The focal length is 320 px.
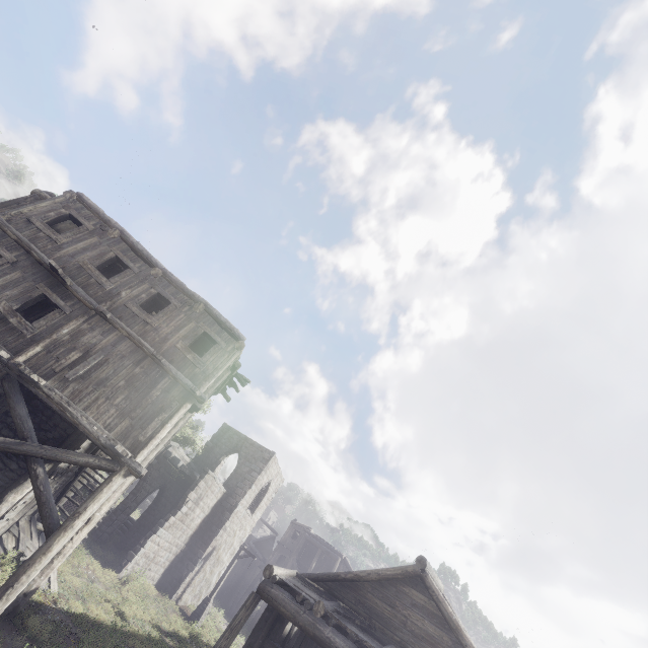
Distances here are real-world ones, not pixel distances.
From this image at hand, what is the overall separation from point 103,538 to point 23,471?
1412cm

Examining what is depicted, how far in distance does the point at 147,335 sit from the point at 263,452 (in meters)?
19.6

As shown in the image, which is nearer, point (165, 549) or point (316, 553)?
point (165, 549)

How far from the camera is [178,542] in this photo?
2219 cm

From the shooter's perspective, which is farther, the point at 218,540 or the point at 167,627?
the point at 218,540

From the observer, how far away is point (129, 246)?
42.8 ft

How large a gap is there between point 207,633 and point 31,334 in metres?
23.6

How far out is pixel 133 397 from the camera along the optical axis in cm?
1081

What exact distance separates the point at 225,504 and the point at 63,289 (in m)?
20.8

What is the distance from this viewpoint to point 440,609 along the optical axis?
37.8 ft

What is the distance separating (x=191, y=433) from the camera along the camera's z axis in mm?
25724

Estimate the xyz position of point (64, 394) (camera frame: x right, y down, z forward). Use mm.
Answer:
(-8012, 2195, 9959)

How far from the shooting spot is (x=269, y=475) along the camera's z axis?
2861 cm

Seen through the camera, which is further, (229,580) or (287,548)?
(287,548)

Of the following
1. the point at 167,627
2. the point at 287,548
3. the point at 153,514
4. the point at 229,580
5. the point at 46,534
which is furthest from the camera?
the point at 287,548

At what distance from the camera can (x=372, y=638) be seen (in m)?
11.2

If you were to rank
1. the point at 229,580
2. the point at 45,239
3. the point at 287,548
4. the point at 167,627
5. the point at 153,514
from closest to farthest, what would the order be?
the point at 45,239, the point at 167,627, the point at 153,514, the point at 229,580, the point at 287,548

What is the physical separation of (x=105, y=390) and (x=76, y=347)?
174 centimetres

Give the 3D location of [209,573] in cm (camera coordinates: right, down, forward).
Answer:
(-883, 1914, 2480)

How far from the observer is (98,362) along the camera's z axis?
10.8 m

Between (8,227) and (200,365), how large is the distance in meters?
7.90

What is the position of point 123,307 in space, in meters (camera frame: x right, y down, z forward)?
(-7.41, -0.59, 11.91)

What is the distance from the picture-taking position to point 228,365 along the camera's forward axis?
44.9 feet
